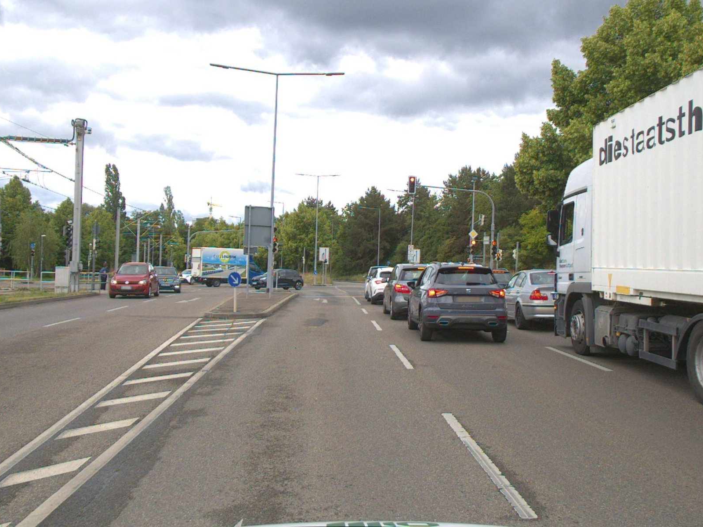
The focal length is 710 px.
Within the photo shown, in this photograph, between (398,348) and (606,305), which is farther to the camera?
(398,348)

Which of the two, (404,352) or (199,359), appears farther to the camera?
(404,352)

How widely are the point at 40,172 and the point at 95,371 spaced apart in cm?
2727

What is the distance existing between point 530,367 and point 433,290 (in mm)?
3530

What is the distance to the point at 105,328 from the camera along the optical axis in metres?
16.1

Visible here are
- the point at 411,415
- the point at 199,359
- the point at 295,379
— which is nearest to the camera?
the point at 411,415

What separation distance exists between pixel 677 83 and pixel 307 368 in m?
6.07

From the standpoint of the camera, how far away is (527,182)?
29.9m

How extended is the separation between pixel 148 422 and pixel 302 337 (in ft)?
26.3

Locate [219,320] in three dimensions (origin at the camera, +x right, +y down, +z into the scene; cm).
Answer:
(-357, 148, 1916)

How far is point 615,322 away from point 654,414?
378 centimetres

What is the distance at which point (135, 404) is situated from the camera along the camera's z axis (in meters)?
7.56

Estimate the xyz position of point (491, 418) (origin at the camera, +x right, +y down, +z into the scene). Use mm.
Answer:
(1402, 1482, 7120)

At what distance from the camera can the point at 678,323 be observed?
30.4 ft

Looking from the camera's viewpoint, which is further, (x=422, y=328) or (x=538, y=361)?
(x=422, y=328)

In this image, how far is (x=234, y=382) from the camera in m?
9.04

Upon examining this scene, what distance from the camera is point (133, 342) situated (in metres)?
13.3

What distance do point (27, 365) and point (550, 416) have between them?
730 centimetres

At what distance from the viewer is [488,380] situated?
9541 mm

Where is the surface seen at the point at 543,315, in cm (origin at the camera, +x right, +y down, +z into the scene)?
(448, 117, 1660)

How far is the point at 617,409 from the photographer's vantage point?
25.1 ft

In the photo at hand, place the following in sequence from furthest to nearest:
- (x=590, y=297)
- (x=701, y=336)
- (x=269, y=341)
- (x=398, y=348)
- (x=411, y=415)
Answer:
(x=269, y=341) → (x=398, y=348) → (x=590, y=297) → (x=701, y=336) → (x=411, y=415)

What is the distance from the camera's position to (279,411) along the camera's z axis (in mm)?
7350
